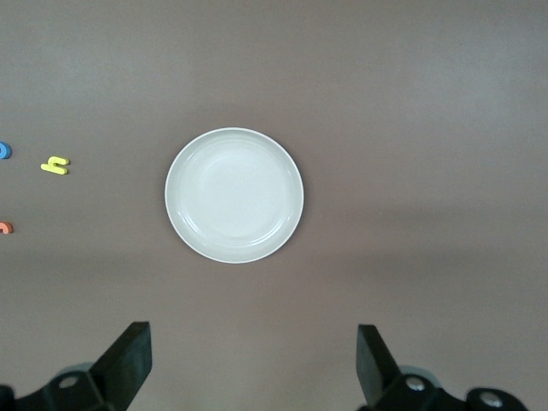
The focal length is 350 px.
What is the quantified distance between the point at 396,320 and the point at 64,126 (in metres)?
0.59

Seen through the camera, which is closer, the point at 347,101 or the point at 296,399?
the point at 347,101

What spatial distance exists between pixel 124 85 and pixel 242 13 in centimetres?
19.2

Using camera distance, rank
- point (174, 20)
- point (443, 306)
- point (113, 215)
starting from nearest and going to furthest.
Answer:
point (174, 20)
point (113, 215)
point (443, 306)

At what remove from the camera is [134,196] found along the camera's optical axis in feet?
1.74

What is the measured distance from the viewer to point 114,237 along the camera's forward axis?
1.777 ft

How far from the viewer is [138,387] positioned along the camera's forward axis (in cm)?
13.6

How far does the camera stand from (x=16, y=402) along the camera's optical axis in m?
0.11

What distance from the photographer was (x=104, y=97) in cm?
49.8

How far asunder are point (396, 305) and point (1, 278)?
0.63 m

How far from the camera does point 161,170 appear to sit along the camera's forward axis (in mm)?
521

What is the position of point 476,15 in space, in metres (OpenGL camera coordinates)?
(0.283, 0.265, -0.481)

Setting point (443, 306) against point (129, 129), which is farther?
point (443, 306)

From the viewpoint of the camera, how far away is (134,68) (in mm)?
490

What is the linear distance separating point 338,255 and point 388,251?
7.9 cm

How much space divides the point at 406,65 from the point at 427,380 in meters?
0.48

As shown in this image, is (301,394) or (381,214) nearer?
(381,214)

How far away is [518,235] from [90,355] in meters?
0.72

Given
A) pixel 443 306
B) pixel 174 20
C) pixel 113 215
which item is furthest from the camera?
pixel 443 306

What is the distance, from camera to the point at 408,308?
0.57 meters

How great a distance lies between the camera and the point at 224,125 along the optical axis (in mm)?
508

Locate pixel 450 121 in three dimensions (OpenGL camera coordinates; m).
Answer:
(0.260, 0.124, -0.511)

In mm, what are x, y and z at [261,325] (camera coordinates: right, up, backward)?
(-21, -196, -576)
